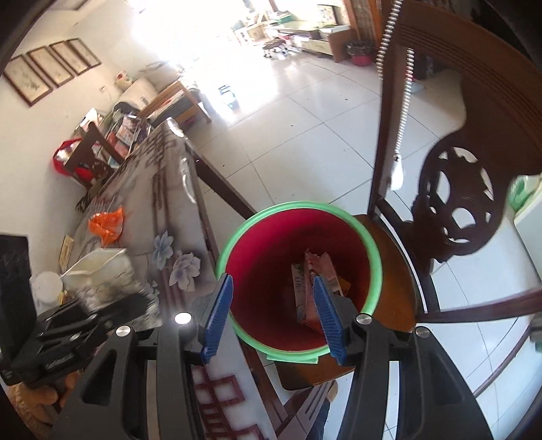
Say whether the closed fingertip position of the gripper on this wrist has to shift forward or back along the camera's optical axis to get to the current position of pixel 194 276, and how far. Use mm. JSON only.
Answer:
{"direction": "forward", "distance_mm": 140}

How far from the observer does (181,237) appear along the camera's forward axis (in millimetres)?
302

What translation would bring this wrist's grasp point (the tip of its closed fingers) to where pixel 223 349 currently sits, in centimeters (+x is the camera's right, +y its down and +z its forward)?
(-5.9, 11.1, 8.7)

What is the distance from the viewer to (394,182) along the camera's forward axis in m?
0.420

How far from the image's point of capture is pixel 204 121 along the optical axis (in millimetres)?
2030

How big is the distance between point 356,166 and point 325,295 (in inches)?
46.04

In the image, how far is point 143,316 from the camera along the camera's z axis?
0.130 metres

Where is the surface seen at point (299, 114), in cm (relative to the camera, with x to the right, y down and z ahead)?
(22.2, -89.3, 146.2)

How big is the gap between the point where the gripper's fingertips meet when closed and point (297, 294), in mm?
354

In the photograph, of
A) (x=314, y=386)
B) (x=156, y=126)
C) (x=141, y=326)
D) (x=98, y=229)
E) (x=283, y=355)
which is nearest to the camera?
(x=141, y=326)

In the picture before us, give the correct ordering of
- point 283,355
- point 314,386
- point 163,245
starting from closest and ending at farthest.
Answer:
point 283,355 → point 163,245 → point 314,386

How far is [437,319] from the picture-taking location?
29.2 centimetres

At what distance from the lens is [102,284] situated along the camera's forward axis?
0.395ft

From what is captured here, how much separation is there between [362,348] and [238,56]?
4135 mm

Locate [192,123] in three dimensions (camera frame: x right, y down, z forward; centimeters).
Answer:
(-90.0, -119.5, 204.2)

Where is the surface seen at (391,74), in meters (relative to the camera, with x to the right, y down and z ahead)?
(0.181, -0.233, 0.211)

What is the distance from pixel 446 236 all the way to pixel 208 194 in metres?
1.402

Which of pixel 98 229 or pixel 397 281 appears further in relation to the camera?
pixel 397 281

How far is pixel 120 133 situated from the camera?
1.231m

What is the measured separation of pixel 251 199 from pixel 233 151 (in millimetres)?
546

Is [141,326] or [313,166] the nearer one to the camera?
[141,326]

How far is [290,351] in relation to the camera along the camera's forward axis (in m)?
0.251

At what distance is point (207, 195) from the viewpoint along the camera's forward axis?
4.678 ft

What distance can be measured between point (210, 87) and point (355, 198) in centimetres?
262.6

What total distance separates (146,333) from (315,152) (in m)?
1.328

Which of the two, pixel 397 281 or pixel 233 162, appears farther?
pixel 233 162

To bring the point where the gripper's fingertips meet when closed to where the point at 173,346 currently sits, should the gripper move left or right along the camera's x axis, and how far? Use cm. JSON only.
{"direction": "left", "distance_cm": 3.6}
